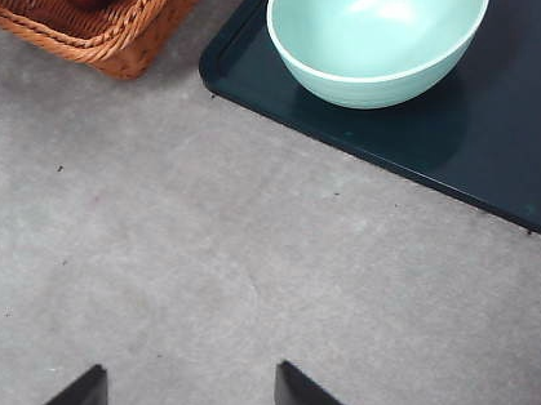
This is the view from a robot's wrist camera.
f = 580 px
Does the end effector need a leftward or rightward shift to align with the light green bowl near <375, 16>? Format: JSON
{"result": "right"}

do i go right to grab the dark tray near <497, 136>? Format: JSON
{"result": true}

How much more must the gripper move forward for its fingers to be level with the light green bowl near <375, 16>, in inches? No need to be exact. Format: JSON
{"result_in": 12}

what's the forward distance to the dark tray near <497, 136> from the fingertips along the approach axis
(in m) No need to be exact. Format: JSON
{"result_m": 0.23}

